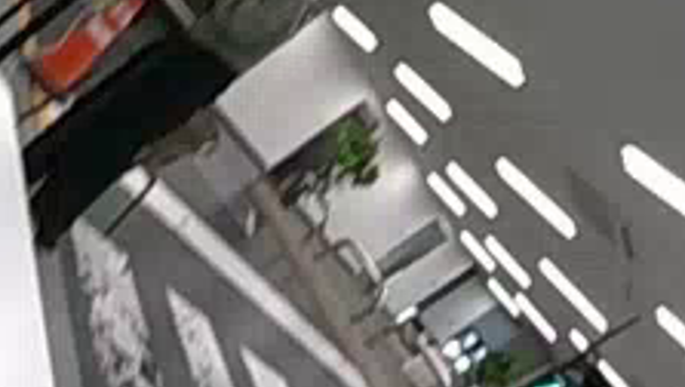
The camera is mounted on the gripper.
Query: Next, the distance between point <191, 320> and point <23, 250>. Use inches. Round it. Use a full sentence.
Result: As the crow flies, point <191, 320> to point <23, 250> is 112 inches.
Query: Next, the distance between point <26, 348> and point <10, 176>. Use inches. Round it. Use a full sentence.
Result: As the crow flies, point <26, 348> to point <10, 176> is 10 inches.
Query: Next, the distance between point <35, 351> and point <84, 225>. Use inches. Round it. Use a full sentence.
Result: As the crow flies, point <35, 351> to point <84, 225> is 100 inches.
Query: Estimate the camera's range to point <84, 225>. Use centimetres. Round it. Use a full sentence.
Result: The range from the camera to point <84, 225> is 287 centimetres.
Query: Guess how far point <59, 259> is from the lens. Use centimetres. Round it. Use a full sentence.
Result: Point <59, 259> appears at a camera distance of 244 centimetres.
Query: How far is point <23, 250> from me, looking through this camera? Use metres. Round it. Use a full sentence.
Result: The camera sees point <23, 250> at a depth of 0.60 metres.
